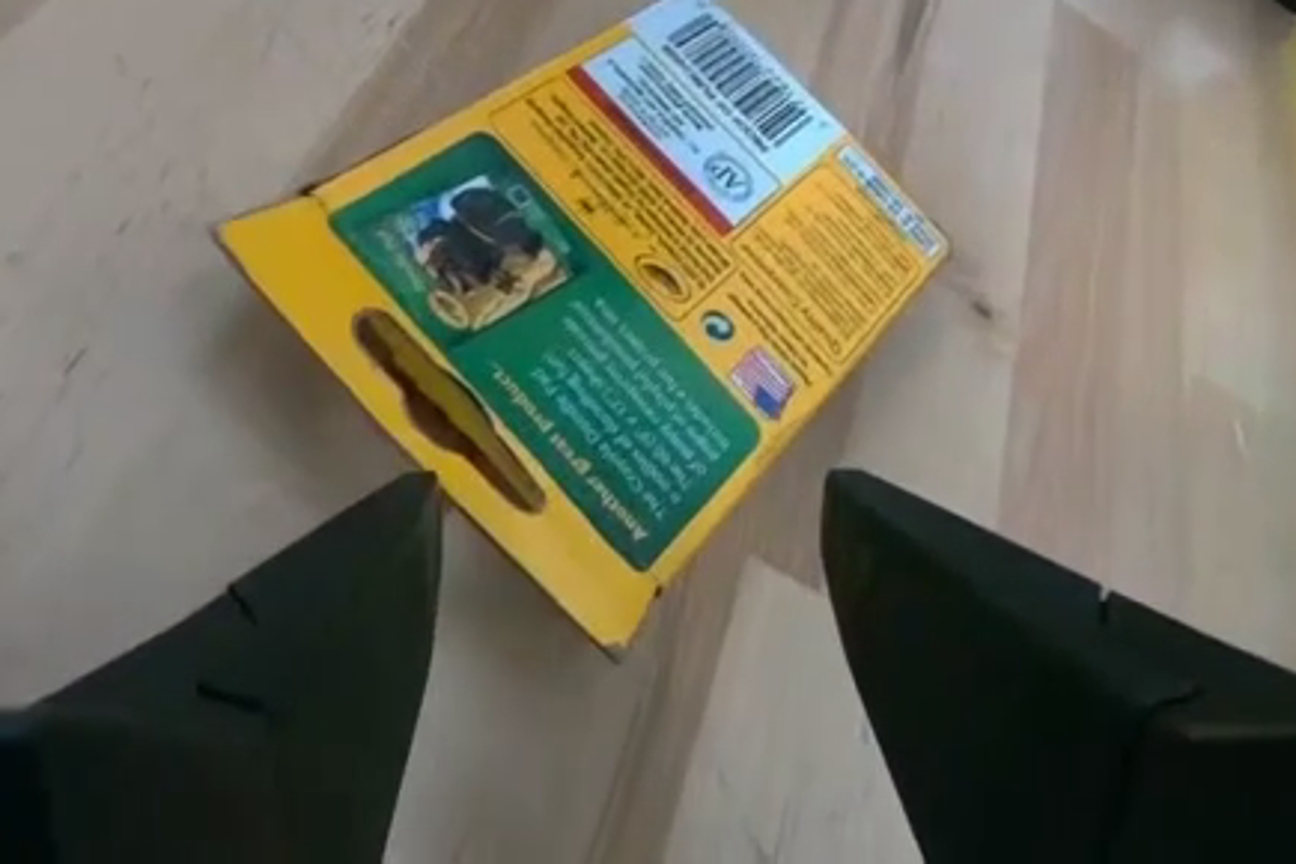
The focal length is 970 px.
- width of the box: 6.3 cm.
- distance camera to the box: 12.8 cm.
